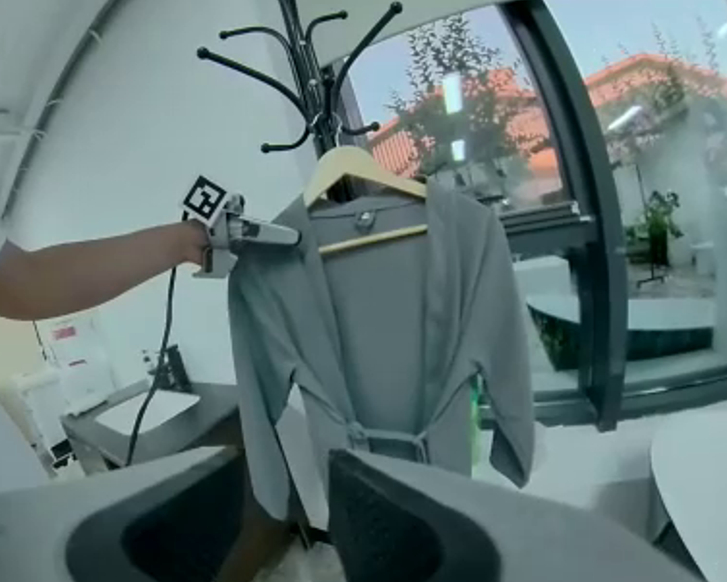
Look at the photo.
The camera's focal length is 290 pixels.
Question: the depth at point (180, 379)? Report lengths in m. Use a full sentence.
Answer: The distance from the camera to point (180, 379) is 0.958 m.

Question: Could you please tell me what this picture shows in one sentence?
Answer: A person's hand holds a gripper device with a black-and-white square marker against a grey robe hanging from a black coat rack beside a window.

Question: Which of these is closer to the viewer: point (333, 64) or point (428, 252)? Use a full sentence.
Answer: Point (333, 64) and point (428, 252) differ in depth, and the closer of them is point (428, 252).

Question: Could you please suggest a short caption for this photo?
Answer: Grey robe on a coat rack

Question: I need to know which of the robe at (387, 314) and point (281, 569) is farther from the camera. Use a full sentence.
Answer: Looking at the robe at (387, 314) and point (281, 569), the one further back is point (281, 569).

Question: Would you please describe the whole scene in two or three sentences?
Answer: A grey, belted robe hangs on a light wooden hanger from a black coat rack in a bright room with white walls. From the left, an arm reaches in holding a gripper device with a square marker and a dark cable, while a gripper's two jaws show at the bottom edge. Large dark-framed windows on the right show trees and orange rooftops, and a dark table stands on the left.

